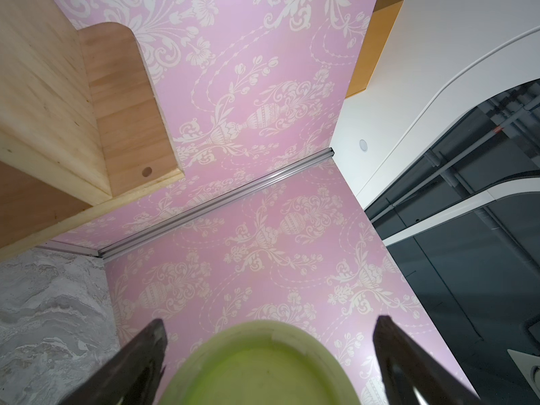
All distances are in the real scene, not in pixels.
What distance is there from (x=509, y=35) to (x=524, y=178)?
72.6 cm

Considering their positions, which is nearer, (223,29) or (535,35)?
(223,29)

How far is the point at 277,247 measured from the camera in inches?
33.61

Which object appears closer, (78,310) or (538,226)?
(78,310)

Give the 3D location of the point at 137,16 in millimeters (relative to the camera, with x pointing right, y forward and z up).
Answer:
(-187, 318, 246)

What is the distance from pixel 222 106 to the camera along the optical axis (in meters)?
0.522

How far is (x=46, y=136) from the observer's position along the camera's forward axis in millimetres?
125

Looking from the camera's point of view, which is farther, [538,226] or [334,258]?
[538,226]

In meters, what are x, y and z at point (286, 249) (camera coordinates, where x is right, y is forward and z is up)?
(0.063, 0.850, -0.162)

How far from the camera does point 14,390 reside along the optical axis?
1.401 ft

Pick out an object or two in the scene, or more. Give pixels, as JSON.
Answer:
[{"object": "lid", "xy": [265, 369]}]

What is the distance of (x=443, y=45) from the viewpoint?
55.45 inches

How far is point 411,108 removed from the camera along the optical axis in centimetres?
184.4

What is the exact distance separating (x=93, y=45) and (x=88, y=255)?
73.8cm

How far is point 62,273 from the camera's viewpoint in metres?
0.628

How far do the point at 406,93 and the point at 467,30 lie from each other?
55.5 cm

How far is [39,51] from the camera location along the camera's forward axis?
154 mm

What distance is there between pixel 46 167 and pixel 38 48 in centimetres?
9.5
